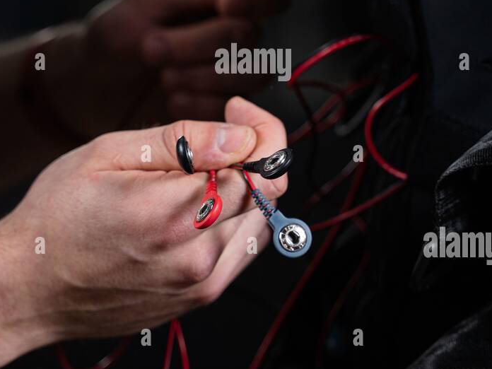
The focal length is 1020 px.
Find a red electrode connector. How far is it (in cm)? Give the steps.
Pixel: (209, 204)
Endpoints: (201, 229), (215, 172)
Apparent size = √((215 − 201)² + (229 − 172)²) = 59 px
Real size ≈ 2.4 cm
Distance from the camera = focal length × real size / apparent size = 1020 × 2.4 / 59 = 41.5 cm
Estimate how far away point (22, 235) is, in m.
0.500
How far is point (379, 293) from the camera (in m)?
0.561
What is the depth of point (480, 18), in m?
0.487
